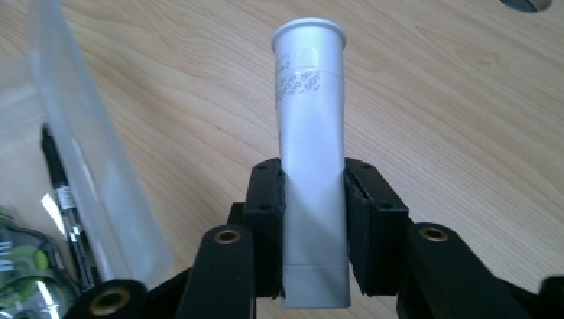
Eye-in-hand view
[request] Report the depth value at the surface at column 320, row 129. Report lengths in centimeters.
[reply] approximately 9.6 cm
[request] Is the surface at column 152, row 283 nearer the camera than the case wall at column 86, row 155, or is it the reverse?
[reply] the surface at column 152, row 283
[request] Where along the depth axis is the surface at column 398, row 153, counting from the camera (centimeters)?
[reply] approximately 21.3 cm
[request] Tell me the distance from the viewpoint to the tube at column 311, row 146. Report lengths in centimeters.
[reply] approximately 9.5 cm
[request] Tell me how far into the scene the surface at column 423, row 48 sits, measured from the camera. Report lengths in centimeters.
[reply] approximately 25.4 cm
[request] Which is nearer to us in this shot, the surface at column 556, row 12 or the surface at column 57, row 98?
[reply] the surface at column 57, row 98
